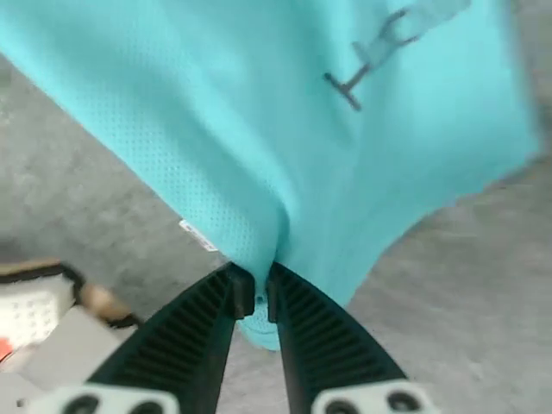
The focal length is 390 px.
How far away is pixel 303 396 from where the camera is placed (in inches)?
3.16

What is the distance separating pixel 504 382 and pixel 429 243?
12.6 centimetres

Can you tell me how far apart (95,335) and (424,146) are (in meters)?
0.198

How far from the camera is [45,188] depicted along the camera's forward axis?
0.212 m

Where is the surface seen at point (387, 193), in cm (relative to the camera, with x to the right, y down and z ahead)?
(4.7, -0.6, 17.6)

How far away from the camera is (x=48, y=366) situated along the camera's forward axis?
192mm

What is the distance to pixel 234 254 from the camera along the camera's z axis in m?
0.126

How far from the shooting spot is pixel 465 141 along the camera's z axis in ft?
0.529

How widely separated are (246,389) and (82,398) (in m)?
0.231

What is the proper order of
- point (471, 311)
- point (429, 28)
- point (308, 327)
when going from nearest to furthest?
point (308, 327), point (429, 28), point (471, 311)

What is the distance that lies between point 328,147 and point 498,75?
7.1 centimetres

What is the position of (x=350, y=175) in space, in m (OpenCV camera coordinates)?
(0.029, -0.014, 0.169)

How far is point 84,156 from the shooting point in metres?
0.199

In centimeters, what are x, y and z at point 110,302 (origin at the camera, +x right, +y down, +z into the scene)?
(-11.1, 6.1, 24.9)

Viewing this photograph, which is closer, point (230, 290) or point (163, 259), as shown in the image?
point (230, 290)

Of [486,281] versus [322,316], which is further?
[486,281]

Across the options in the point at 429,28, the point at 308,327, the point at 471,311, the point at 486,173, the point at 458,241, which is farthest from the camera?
the point at 471,311

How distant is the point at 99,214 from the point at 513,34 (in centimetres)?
21.4

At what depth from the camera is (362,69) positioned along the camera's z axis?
0.153 meters

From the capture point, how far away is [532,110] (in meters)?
0.163

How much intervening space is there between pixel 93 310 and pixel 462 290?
229mm

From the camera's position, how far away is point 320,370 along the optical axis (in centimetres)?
8.6

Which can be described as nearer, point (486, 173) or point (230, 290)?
point (230, 290)
